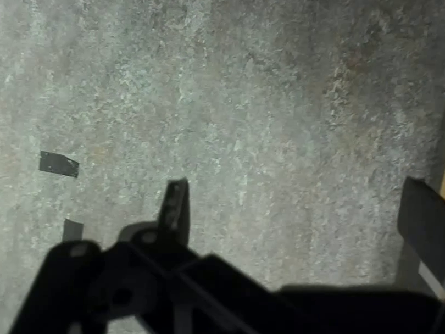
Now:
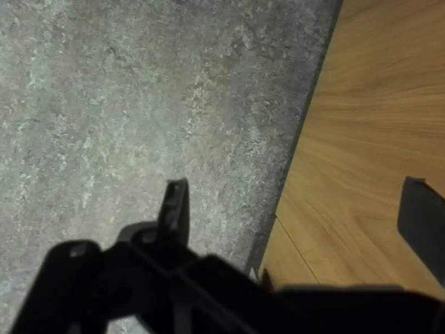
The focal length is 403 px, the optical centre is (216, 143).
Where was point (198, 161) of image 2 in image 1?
[345, 150]
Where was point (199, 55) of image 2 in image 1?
[336, 47]
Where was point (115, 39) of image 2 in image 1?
[253, 45]
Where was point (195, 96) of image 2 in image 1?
[336, 88]
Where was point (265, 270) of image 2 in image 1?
hidden
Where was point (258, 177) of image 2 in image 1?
[408, 159]
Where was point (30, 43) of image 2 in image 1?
[176, 61]
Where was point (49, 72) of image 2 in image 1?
[195, 85]
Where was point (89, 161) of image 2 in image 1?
[241, 162]
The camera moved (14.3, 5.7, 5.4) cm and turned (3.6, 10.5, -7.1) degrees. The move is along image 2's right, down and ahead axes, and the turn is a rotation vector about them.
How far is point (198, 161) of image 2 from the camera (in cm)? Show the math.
In image 1: (345, 150)
Lens distortion: small
With the camera's turn undone = (345, 150) rotated by (-3.6, -10.5, 7.1) degrees = (264, 185)
Parallax in x = 264 − 198 = 66 px
Pixels from centre = 264 − 216 = 48 px
Depth = (focal length × move right − pixels from centre × move ahead) / parallax = (403 × 14.3 − 48 × 5.4) / 66 = (5762.9 − 259.2) / 66 = 5503.7 / 66 = 83.4 cm
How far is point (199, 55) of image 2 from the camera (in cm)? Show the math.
In image 1: (336, 47)
Lens distortion: small
With the camera's turn undone = (336, 47) rotated by (-3.6, -10.5, 7.1) degrees = (267, 87)
Parallax in x = 267 − 199 = 68 px
Pixels from centre = 267 − 216 = 51 px
Depth = (focal length × move right − pixels from centre × move ahead) / parallax = (403 × 14.3 − 51 × 5.4) / 68 = (5762.9 − 275.4) / 68 = 5487.5 / 68 = 80.7 cm
